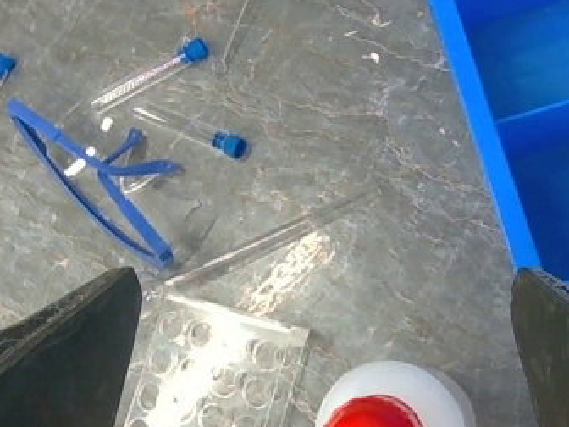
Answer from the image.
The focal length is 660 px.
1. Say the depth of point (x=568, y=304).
It's roughly 12 centimetres from the lens.
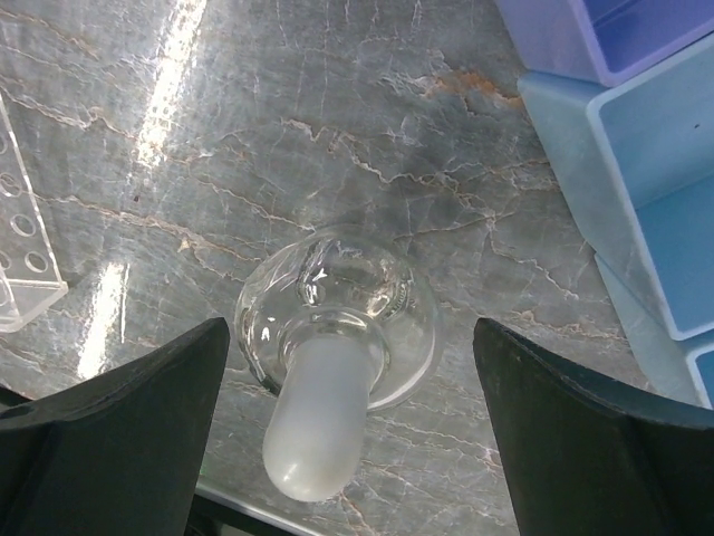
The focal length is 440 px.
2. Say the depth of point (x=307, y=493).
It's roughly 11 centimetres from the lens.
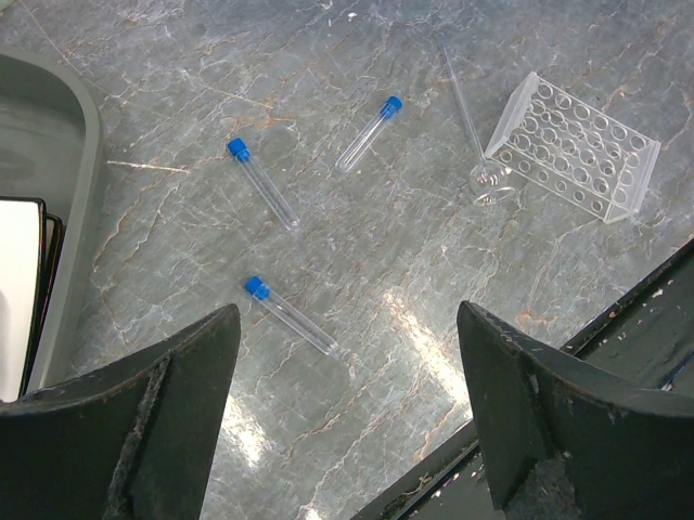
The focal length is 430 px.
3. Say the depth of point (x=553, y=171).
It's roughly 36 centimetres from the lens.
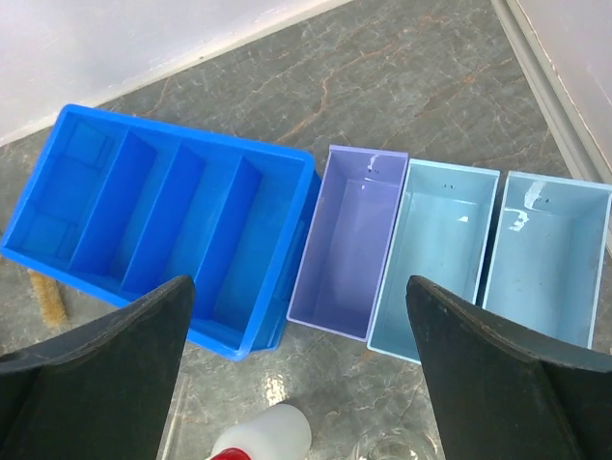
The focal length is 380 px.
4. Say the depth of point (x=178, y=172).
It's roughly 43 centimetres from the lens.
